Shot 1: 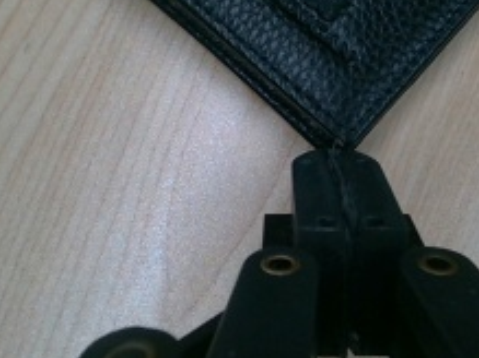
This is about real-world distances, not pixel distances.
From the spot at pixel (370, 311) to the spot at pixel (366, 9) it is 2.6 inches.
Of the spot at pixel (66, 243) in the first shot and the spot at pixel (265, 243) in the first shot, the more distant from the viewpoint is the spot at pixel (66, 243) in the first shot.
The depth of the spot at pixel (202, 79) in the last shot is 4.7 inches.
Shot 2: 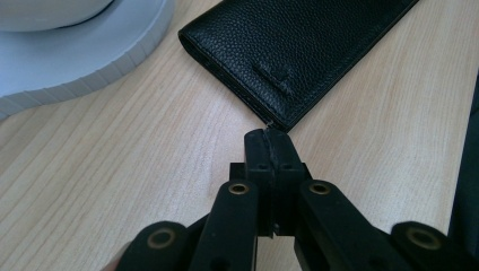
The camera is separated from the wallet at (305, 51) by 6.1 inches.
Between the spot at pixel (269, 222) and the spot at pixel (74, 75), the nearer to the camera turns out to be the spot at pixel (269, 222).
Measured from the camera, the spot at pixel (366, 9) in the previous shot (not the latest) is 4.1 inches away.
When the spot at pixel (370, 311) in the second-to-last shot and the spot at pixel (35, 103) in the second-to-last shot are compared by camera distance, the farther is the spot at pixel (35, 103) in the second-to-last shot.
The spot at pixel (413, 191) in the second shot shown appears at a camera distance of 5.7 inches.
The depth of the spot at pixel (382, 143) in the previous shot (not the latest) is 4.5 inches.
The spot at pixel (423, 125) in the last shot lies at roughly 6.2 inches from the camera.
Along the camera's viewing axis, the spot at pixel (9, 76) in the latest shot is 5.5 inches out.
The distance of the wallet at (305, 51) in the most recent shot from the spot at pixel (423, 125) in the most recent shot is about 3.6 inches.
